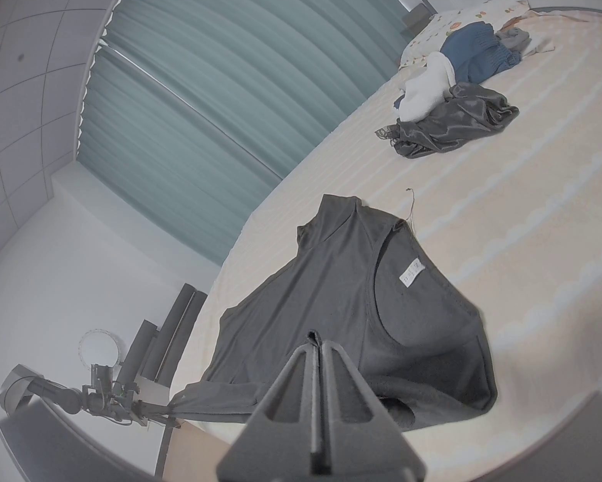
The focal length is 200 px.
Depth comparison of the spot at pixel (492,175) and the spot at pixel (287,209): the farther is the spot at pixel (287,209).
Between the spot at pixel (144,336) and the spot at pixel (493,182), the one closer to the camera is the spot at pixel (493,182).
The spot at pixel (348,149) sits 68.0 centimeters from the camera.
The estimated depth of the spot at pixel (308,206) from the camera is 64.1 centimeters.
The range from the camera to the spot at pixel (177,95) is 130.0 centimeters.
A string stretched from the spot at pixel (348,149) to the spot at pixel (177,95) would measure 163.2 centimeters.
